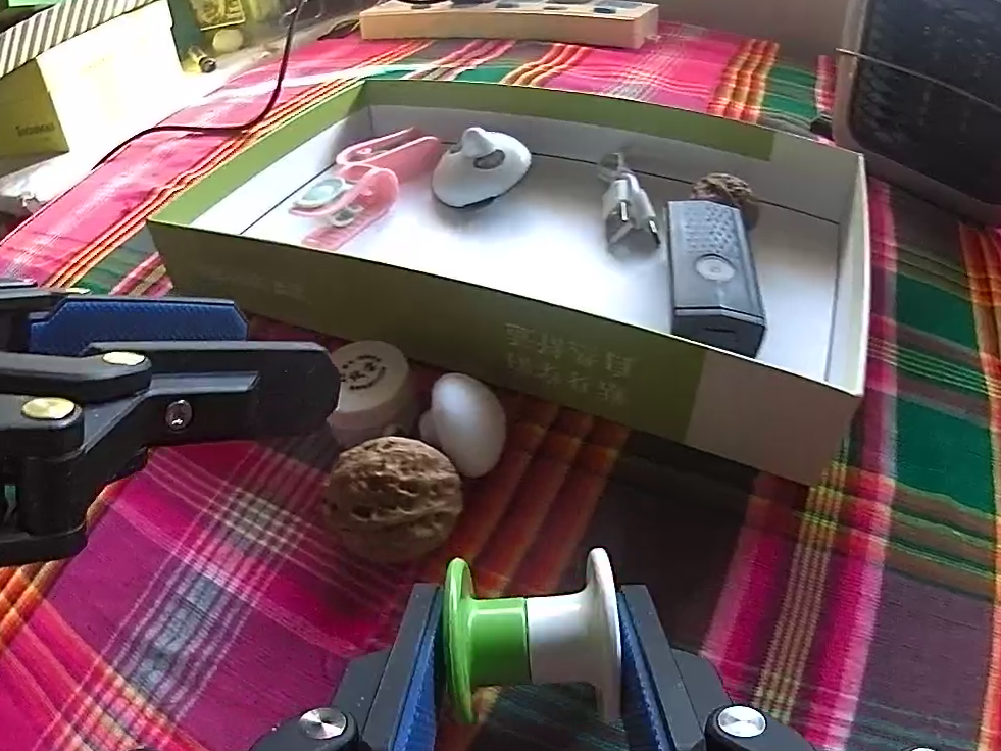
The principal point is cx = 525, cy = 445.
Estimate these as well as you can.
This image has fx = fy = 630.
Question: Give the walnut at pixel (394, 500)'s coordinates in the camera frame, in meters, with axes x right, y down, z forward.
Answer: (-0.027, 0.011, 0.131)

